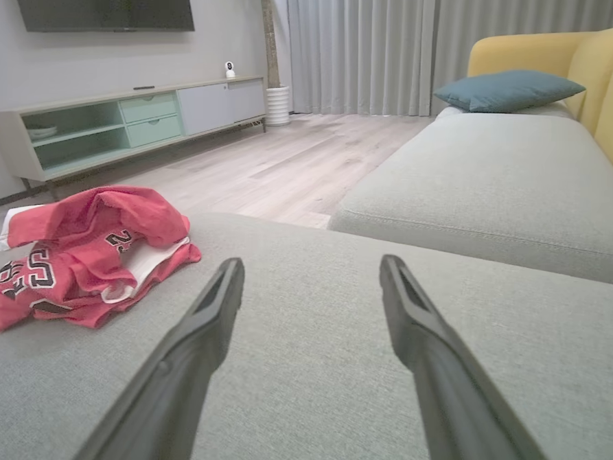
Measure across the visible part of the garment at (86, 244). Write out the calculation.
Real size ≈ 14.1 cm
Edges: (74, 195), (105, 321)
Size in pixels = √((105 − 74)² + (321 − 195)²) = 130 px
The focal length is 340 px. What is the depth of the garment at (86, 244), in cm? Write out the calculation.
Depth = focal length × real size ÷ size in pixels = 340 × 14.1 ÷ 130 = 36.9 cm
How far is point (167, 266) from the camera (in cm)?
42.4
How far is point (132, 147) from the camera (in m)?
2.173
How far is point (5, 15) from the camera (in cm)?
171.1
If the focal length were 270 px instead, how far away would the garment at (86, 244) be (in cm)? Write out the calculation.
Depth = focal length × real size ÷ size in pixels = 270 × 14.1 ÷ 130 = 29.3 cm
